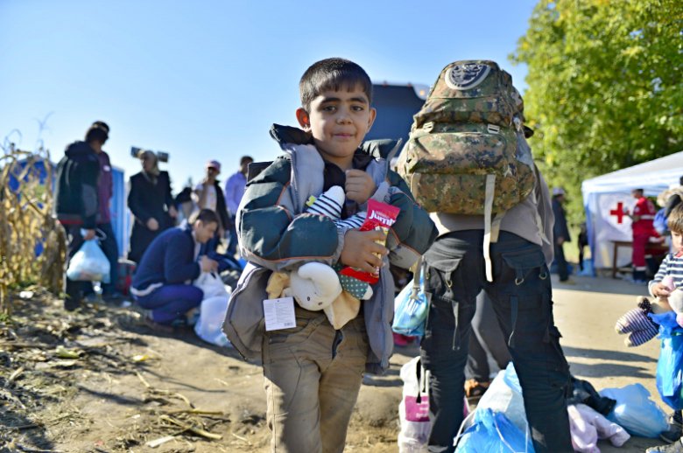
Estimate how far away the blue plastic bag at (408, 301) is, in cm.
295.3
